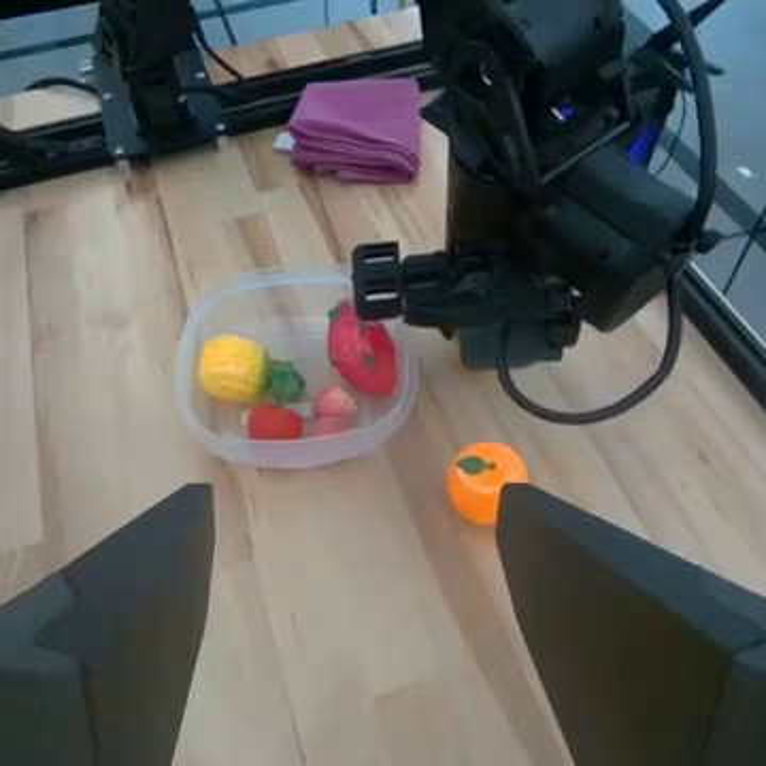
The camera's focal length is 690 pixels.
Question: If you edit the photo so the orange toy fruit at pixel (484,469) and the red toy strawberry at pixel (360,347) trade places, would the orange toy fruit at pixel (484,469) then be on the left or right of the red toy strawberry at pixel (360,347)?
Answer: left

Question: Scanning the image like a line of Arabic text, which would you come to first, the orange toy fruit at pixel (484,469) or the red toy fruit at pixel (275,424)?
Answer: the orange toy fruit

